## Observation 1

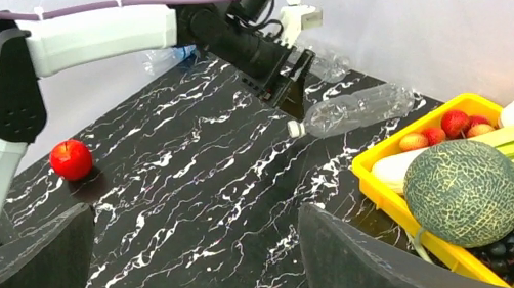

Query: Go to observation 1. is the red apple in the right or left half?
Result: Right
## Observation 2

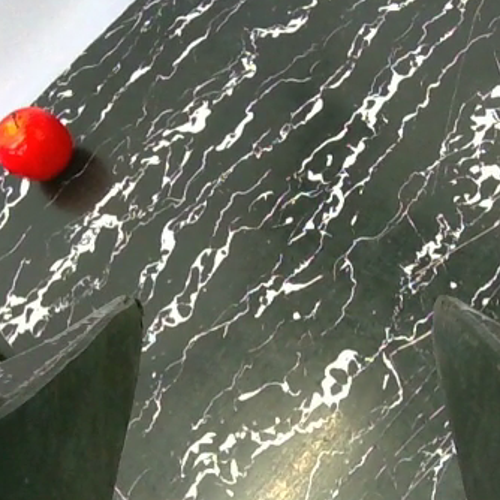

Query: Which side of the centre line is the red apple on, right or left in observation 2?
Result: Left
